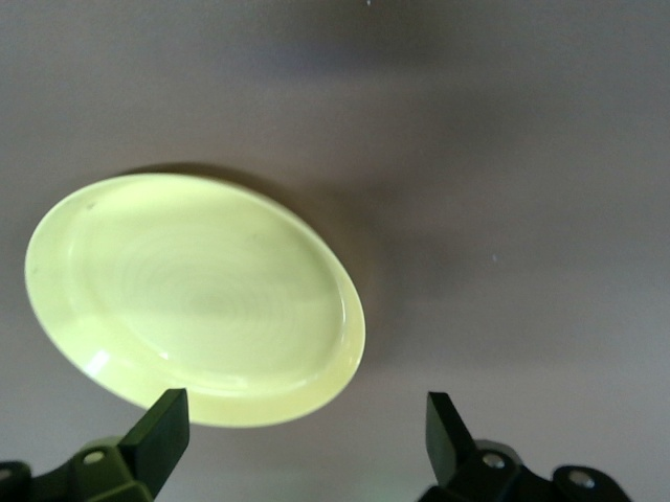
In the depth comparison of the surface at 13,282 and the surface at 582,60, the closer one is the surface at 582,60.
In the real scene, the surface at 582,60 and the surface at 389,233 are separated by four inches, point to point.
In terms of distance to the camera, between the surface at 225,97 and the surface at 389,233 the larger belongs to the surface at 389,233.
The distance from the camera to the surface at 287,320 minus the distance to the surface at 190,151 comes out to two inches.
